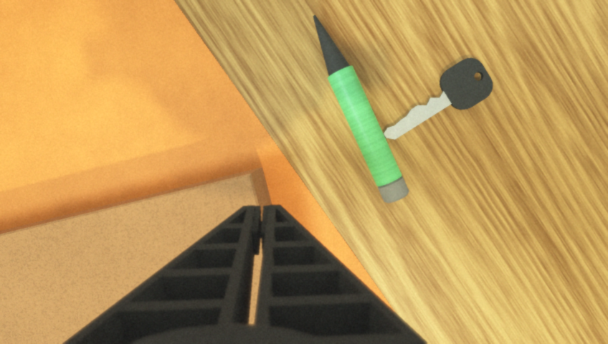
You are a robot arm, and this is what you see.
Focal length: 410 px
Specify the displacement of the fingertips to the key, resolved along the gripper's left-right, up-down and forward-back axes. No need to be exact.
3 inches to the right, then 1 inch up, then 2 inches forward
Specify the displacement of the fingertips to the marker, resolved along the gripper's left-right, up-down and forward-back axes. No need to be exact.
2 inches to the right, then 1 inch up, then 2 inches forward
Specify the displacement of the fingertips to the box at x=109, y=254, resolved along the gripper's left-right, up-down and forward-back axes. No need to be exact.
3 inches to the left, then 1 inch down, then 1 inch forward
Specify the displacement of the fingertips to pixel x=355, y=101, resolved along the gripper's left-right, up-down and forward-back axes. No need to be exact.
2 inches to the right, then 1 inch up, then 2 inches forward
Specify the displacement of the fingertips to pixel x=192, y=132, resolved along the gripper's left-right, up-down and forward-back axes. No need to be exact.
1 inch to the left, then 0 inches up, then 3 inches forward
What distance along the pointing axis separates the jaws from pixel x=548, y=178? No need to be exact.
2 inches
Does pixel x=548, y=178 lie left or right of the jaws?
Right
